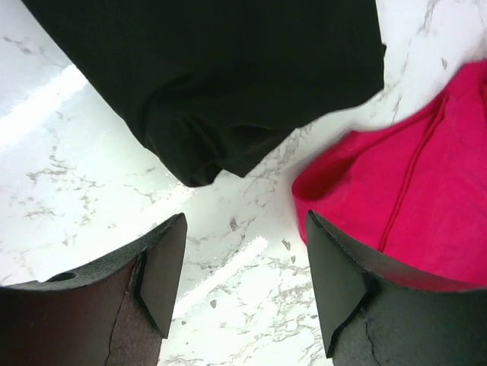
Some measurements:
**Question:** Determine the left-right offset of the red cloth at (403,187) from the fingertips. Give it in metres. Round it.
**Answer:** The side-to-side move that centers the gripper on the red cloth is 0.16 m to the right.

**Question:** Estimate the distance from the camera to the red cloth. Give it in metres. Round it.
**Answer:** Seen from the camera, the red cloth lies at a depth of 0.31 m.

